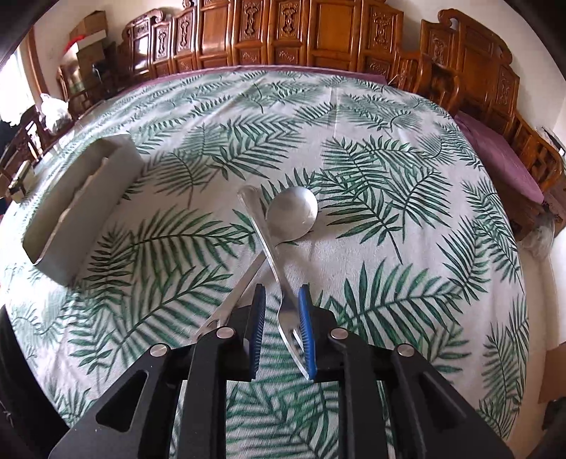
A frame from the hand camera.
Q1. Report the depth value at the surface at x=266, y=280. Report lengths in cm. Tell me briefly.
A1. The camera depth at the surface at x=266, y=280 is 16.2 cm.

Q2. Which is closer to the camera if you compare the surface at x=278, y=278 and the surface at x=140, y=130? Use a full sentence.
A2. In this photo, of the surface at x=278, y=278 and the surface at x=140, y=130, the one closer to the camera is the surface at x=278, y=278.

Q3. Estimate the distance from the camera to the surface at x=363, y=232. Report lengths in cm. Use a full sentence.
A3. From the viewpoint of this photo, the surface at x=363, y=232 is 18.3 cm away.

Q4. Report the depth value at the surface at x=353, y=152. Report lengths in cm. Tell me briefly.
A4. The camera depth at the surface at x=353, y=152 is 24.6 cm.

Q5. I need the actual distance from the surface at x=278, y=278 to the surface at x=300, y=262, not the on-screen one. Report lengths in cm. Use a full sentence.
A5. In the real scene, the surface at x=278, y=278 and the surface at x=300, y=262 are separated by 2.2 cm, point to point.

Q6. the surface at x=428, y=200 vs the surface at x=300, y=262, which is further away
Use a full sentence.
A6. Of the surface at x=428, y=200 and the surface at x=300, y=262, the one farther from the camera is the surface at x=428, y=200.

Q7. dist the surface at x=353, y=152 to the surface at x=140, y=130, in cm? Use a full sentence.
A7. The surface at x=353, y=152 and the surface at x=140, y=130 sit about 39.1 cm from each other.

